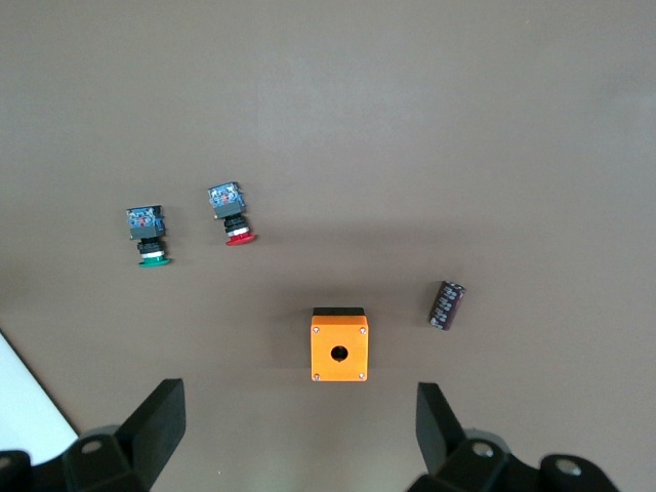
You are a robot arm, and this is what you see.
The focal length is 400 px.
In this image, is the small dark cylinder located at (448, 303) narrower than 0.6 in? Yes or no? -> No.
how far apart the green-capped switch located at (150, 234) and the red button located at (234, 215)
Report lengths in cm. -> They're about 11.0 cm apart.
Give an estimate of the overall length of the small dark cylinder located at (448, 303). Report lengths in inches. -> Roughly 2.6 in.
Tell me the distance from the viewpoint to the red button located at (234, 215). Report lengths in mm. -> About 506 mm.
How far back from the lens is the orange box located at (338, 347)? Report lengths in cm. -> Maybe 52.6 cm.
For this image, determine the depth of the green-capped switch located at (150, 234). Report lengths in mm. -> The depth is 505 mm.
